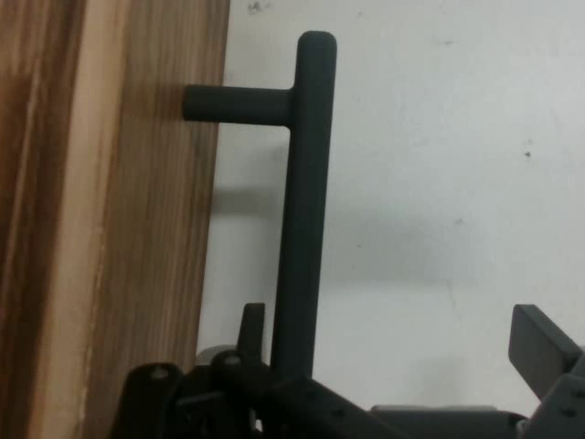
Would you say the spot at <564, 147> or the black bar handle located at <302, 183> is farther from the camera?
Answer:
The spot at <564, 147>.
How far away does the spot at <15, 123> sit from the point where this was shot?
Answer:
Approx. 136 mm.
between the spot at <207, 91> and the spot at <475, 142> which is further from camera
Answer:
The spot at <475, 142>.
